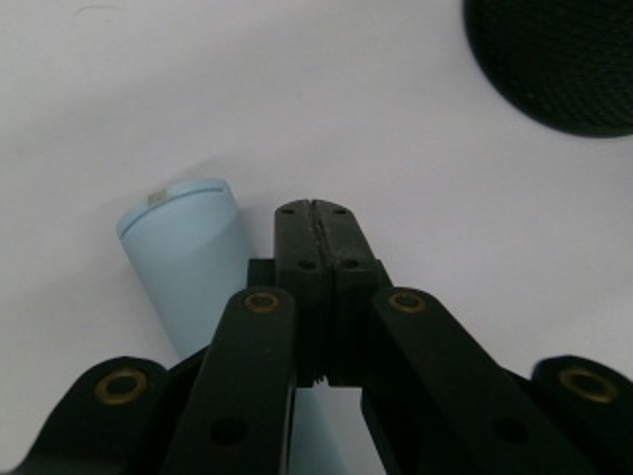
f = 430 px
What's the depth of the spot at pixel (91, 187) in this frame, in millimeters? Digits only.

121

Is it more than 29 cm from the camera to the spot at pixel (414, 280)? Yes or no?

no

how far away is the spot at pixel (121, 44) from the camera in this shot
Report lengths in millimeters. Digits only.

129

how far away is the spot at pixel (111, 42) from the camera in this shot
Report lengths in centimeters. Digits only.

12.9

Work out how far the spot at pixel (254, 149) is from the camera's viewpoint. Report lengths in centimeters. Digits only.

13.0

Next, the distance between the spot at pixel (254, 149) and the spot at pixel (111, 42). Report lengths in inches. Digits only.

2.2

